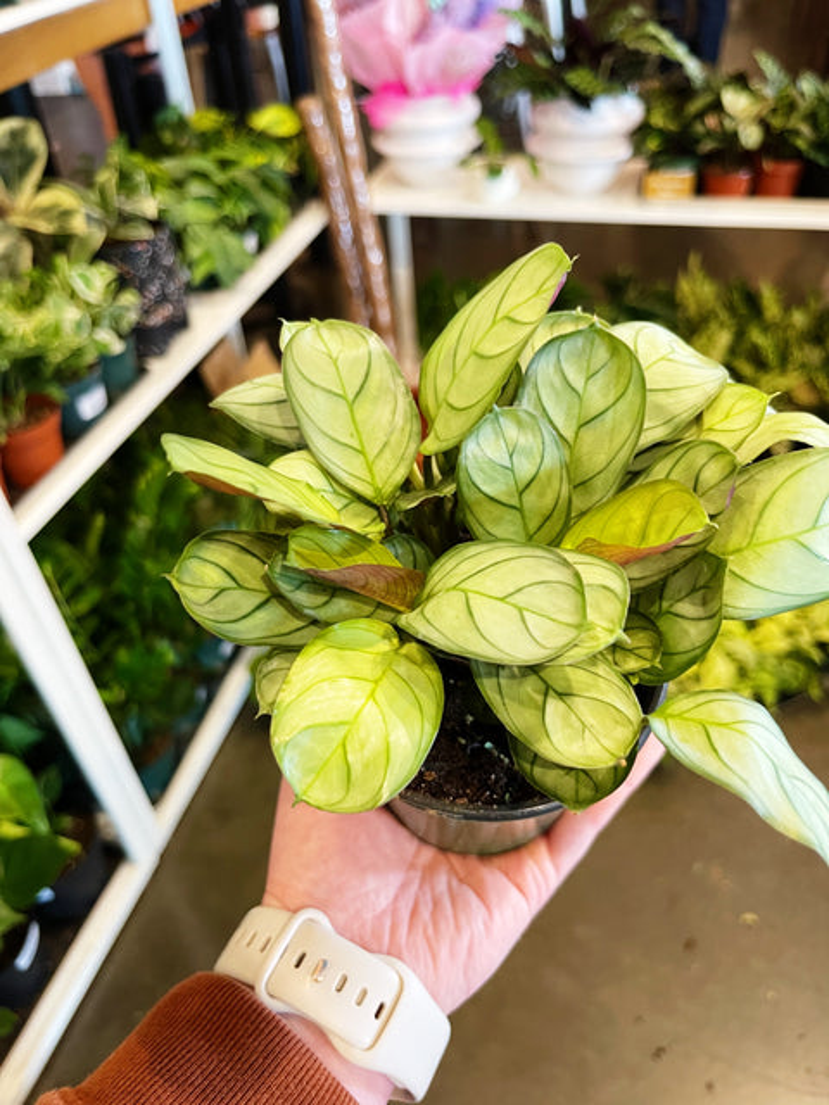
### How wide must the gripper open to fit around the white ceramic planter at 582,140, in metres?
Somewhere near 0.148 meters.

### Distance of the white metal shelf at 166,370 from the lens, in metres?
It's roughly 1.119 meters from the lens.

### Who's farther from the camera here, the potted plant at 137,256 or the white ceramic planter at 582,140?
the white ceramic planter

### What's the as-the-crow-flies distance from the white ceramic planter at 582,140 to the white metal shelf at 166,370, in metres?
About 0.596 meters, straight-line.

